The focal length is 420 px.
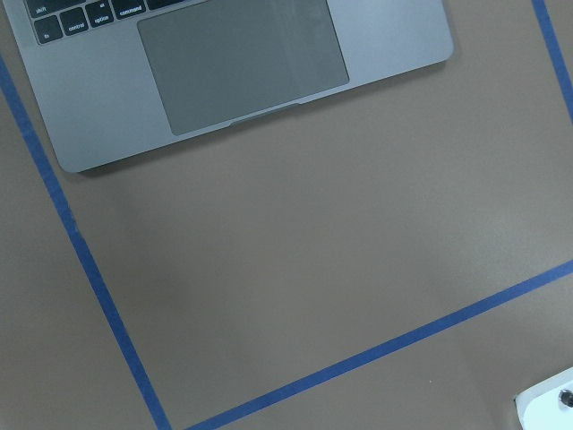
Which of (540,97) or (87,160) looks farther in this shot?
(540,97)

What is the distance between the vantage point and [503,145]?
1.084ft

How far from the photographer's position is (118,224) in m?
0.313

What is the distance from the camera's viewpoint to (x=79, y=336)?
1.037 feet

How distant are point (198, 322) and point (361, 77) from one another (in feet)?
0.739

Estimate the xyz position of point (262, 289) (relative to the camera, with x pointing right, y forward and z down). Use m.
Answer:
(-0.018, 0.324, 0.057)

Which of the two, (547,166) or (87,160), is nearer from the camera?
(87,160)

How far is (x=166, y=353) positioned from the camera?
12.68 inches

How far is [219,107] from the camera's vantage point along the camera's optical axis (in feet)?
1.005

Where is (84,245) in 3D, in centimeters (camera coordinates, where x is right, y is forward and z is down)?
(-15.1, 31.2, 2.2)

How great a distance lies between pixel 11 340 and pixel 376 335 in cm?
28.1

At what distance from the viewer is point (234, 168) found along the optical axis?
12.44 inches

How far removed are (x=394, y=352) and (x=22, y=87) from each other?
0.346 metres

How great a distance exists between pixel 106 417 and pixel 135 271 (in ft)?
0.382

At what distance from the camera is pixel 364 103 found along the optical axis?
32.0 centimetres

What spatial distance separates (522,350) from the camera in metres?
0.343

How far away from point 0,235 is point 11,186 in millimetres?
37

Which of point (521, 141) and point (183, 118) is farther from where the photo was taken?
point (521, 141)

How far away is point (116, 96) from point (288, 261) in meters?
0.176

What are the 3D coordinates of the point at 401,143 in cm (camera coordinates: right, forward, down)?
(9.0, 32.4, -5.7)

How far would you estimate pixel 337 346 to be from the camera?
33.2cm
